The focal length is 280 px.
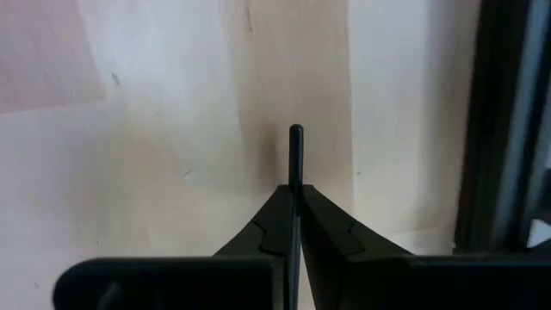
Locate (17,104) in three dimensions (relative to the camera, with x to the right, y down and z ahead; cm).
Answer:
(-8.3, -1.6, 9.0)

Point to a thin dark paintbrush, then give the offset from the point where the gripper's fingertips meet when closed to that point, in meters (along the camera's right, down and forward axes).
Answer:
[295, 159], offset (-0.002, -0.017, -0.005)

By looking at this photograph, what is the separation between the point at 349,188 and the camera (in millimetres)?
119

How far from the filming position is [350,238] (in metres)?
0.067

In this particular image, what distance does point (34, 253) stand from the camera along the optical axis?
106mm

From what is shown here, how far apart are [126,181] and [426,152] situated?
0.397 ft

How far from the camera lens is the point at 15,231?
0.335ft

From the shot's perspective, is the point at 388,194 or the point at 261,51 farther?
the point at 388,194

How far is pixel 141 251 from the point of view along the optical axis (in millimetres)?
113

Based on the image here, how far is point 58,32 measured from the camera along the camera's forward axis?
0.281 feet

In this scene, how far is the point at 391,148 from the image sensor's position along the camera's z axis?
0.382 ft

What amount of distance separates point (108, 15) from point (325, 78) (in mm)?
74

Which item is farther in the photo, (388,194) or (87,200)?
(388,194)

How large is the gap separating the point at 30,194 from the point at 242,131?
0.079 meters

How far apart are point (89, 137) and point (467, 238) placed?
6.54 inches

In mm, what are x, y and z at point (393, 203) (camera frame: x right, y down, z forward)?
(54, 22, 125)

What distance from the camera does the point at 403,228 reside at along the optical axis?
0.130 metres

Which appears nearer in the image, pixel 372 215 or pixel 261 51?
pixel 261 51
